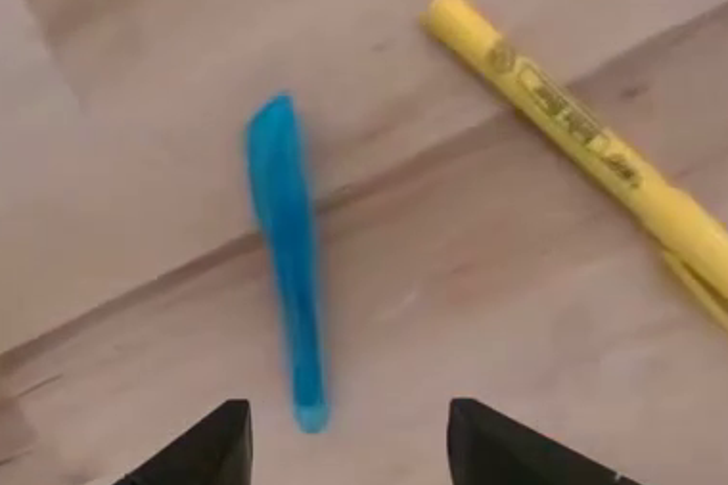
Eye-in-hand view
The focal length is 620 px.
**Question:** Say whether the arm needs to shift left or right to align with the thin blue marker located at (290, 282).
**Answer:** left

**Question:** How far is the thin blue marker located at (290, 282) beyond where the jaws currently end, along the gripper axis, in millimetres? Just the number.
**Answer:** 57

